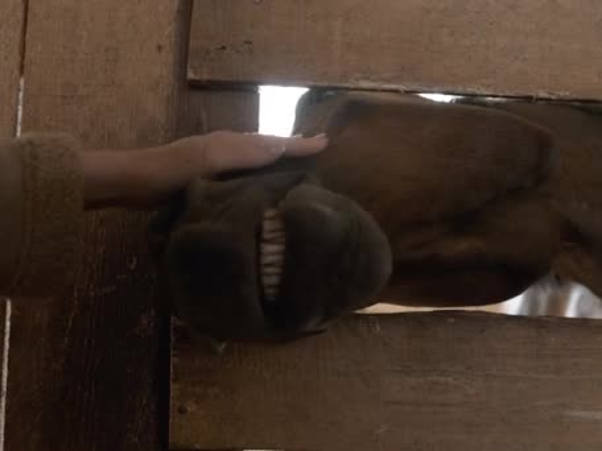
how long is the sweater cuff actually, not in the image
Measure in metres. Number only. 0.16
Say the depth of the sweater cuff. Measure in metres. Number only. 1.47
